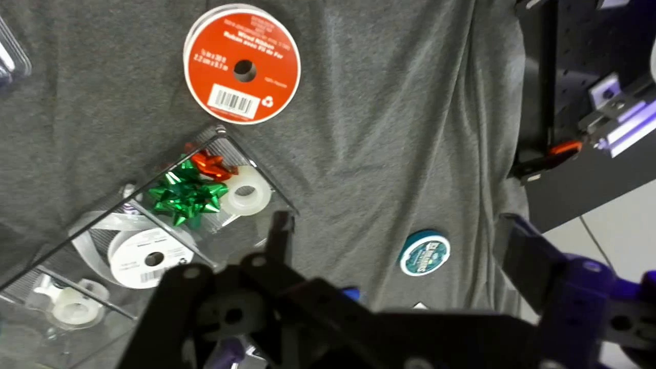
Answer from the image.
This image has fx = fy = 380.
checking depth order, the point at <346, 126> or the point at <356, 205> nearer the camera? the point at <346, 126>
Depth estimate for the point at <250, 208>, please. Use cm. 40.9 centimeters
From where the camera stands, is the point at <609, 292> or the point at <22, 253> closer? the point at <609, 292>
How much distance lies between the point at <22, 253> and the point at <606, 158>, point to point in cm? 74.8 centimeters
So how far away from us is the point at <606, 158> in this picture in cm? 55.1 centimeters
